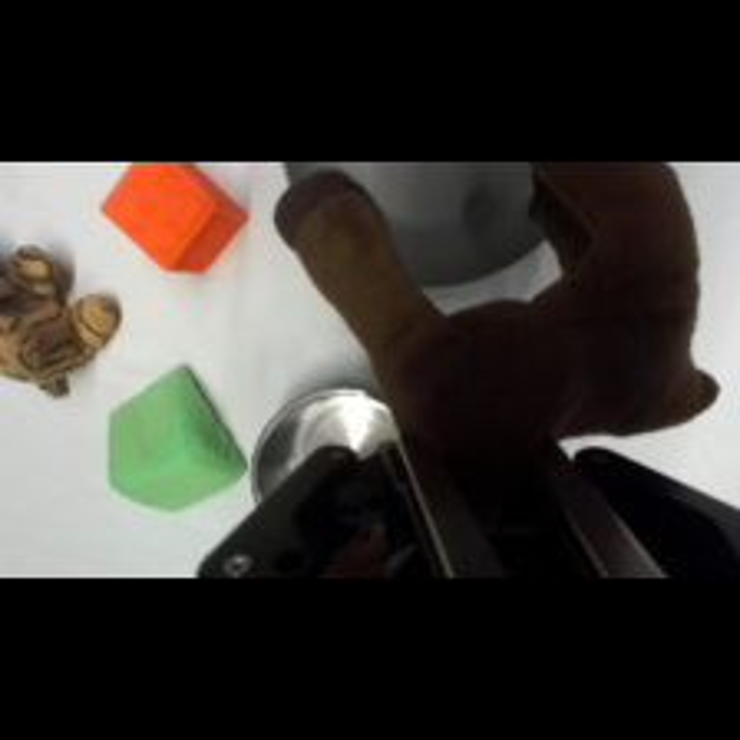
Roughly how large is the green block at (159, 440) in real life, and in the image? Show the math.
Real size: about 9.3 cm
Edges: (133, 399), (197, 499)
Apparent size = sqrt((197 - 133)^2 + (499 - 399)^2) = 119 px
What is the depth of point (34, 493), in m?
0.350
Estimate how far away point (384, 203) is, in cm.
27.7
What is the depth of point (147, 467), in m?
0.282
